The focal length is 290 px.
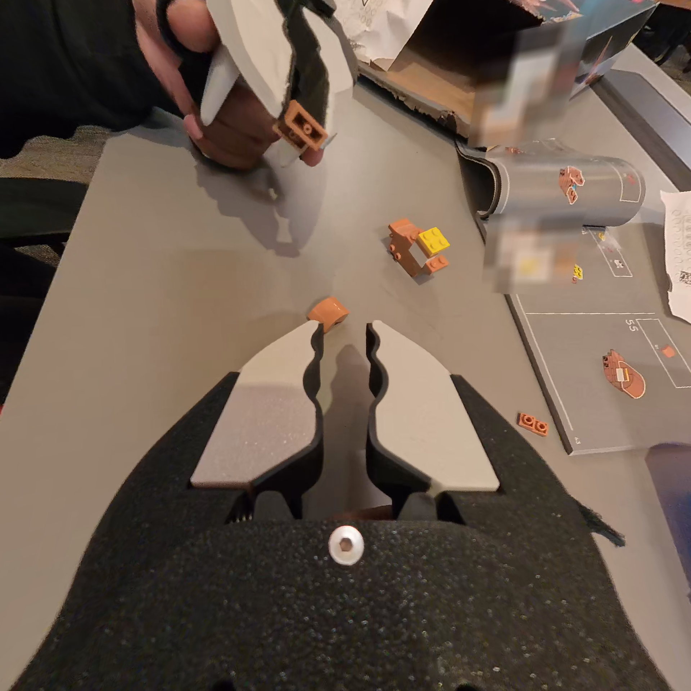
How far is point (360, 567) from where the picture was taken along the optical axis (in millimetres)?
47

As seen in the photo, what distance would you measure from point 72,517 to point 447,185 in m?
0.338

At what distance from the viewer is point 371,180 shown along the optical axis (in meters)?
0.255

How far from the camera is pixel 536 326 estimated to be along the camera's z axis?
0.673 ft

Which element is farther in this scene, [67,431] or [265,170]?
[265,170]

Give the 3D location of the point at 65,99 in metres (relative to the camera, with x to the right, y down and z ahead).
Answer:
(-0.210, -0.185, 0.218)

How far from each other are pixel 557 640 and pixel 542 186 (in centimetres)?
27.6

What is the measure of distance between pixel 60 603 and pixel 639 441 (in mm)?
302

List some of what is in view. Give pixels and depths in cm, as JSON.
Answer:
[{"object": "open booklet", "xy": [605, 374], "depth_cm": 19.6}, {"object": "grey worktop", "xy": [157, 261], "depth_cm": 18.8}]

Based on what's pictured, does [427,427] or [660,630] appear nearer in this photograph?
[427,427]

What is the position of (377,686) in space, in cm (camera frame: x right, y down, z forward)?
(0.4, 4.3, 3.7)

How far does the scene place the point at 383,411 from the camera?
0.081 metres

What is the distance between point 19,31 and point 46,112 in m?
0.046

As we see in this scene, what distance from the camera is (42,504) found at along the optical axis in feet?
0.415

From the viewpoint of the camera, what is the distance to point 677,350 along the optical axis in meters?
0.215

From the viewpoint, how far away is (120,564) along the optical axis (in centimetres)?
5.0

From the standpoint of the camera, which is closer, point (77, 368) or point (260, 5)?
point (260, 5)

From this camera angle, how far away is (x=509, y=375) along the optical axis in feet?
0.618
